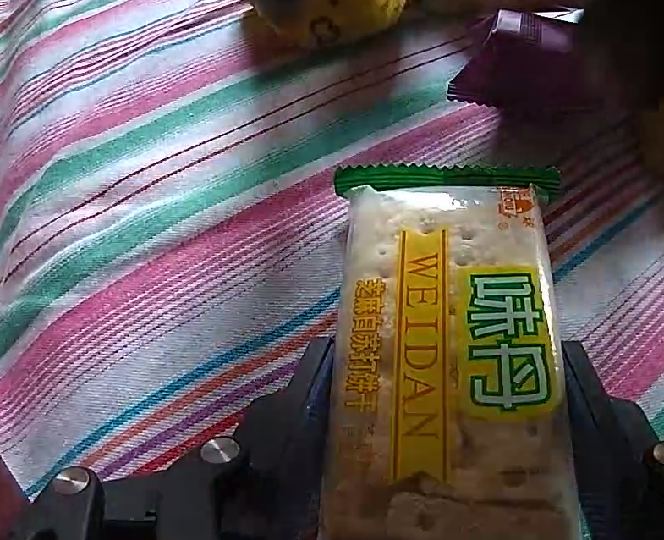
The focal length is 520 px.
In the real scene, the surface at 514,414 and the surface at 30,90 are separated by 24.6 cm, point to point.
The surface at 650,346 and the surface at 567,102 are 8.2 cm apart.
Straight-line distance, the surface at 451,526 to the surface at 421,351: 3.6 cm.
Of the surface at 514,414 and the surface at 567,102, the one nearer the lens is the surface at 514,414.
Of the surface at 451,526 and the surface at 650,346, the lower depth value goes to the surface at 451,526.
